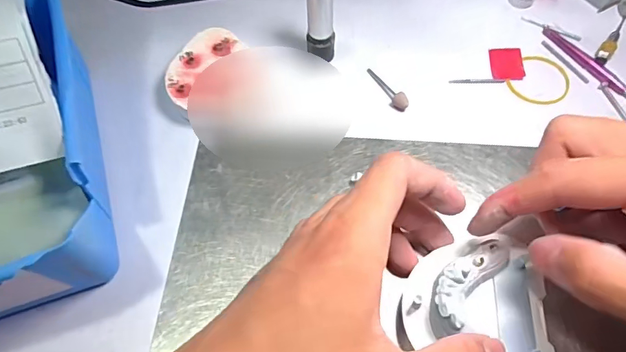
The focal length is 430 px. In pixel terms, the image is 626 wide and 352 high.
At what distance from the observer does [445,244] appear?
21.9 centimetres

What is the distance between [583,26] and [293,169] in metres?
0.239

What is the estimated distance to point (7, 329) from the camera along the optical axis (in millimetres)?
211

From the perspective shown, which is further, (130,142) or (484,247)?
(130,142)

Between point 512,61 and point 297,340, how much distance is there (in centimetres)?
25.1

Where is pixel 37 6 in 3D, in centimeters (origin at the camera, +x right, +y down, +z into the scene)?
(-14.8, -9.1, 24.9)

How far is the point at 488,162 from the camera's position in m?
0.257

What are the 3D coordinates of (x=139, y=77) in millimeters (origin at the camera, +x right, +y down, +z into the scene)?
(-114, -64, 297)

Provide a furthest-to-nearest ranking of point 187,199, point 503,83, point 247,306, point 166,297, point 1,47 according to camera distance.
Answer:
point 503,83 > point 187,199 > point 166,297 > point 1,47 > point 247,306

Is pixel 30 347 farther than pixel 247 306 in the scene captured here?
Yes

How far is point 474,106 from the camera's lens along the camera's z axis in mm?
280

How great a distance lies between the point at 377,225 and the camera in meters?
0.156

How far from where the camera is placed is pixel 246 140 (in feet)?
0.877

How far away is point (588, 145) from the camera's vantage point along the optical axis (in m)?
0.176

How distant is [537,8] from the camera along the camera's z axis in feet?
1.061

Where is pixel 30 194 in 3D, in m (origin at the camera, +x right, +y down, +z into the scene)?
(-0.134, 0.009, 0.213)

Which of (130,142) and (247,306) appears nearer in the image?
(247,306)

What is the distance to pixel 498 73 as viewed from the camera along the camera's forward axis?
290 mm

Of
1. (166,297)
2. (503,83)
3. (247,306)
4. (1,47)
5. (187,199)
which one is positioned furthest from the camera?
(503,83)

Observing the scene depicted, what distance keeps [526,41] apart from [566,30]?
1.32 inches

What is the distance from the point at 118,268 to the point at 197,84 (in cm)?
11.9

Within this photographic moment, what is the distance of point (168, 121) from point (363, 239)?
0.579 ft

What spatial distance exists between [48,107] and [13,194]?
0.047 metres
